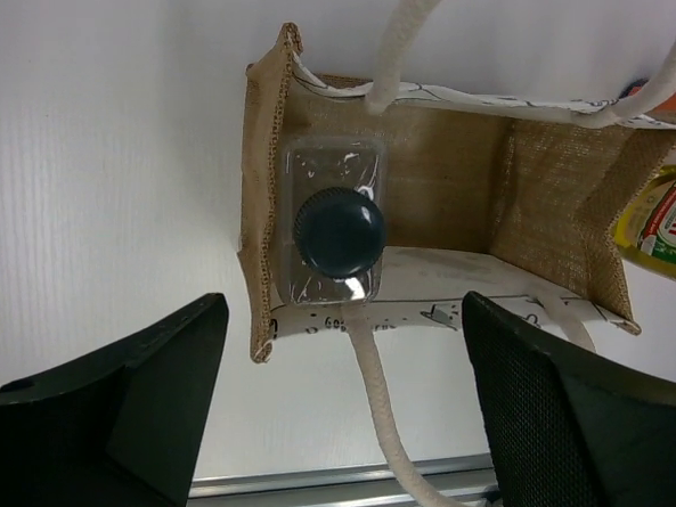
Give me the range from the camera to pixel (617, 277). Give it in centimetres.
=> It's about 23.6 centimetres away.
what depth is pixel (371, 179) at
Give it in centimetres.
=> Depth: 18.1 centimetres.
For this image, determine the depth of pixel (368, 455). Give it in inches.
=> It's 17.0 inches away.
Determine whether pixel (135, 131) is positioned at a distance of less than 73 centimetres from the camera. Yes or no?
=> yes
